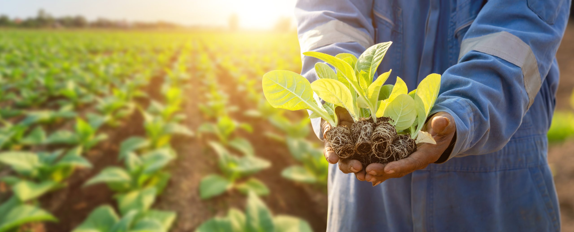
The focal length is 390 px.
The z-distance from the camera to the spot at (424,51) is 24.1 in.
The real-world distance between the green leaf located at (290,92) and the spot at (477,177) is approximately 13.0 in.
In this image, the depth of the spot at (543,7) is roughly 20.6 in.
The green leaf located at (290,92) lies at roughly 19.7 in from the camera.
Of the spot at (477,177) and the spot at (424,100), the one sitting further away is the spot at (477,177).
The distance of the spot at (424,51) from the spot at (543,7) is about 6.4 in.
